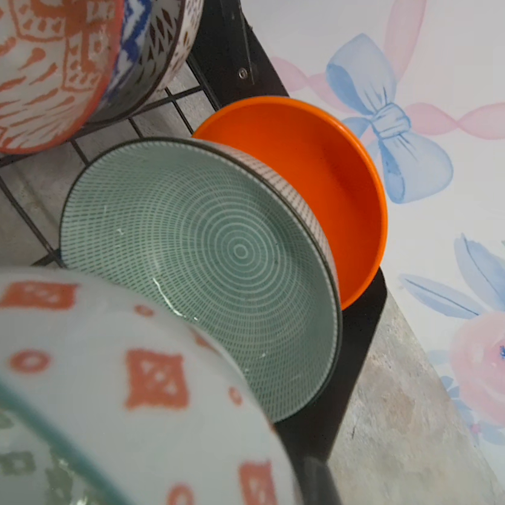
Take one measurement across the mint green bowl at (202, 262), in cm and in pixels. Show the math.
True span ≈ 10.2 cm
Edges: (94, 161), (339, 346)
Span in pixels = sqrt((339 - 94)^2 + (346 - 161)^2) = 307 px
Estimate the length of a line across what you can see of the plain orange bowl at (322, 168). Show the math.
True span ≈ 9.7 cm
Edges: (243, 100), (382, 260)
Span in pixels = sqrt((382 - 243)^2 + (260 - 100)^2) = 212 px
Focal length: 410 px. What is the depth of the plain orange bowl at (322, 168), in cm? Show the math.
Depth = focal length * true span / span in pixels = 410 * 9.7 / 212 = 18.8 cm
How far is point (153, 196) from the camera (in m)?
0.160
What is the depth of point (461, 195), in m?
0.359
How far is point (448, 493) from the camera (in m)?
0.393
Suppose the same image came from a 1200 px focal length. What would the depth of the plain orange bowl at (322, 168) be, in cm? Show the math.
Depth = focal length * true span / span in pixels = 1200 * 9.7 / 212 = 54.9 cm
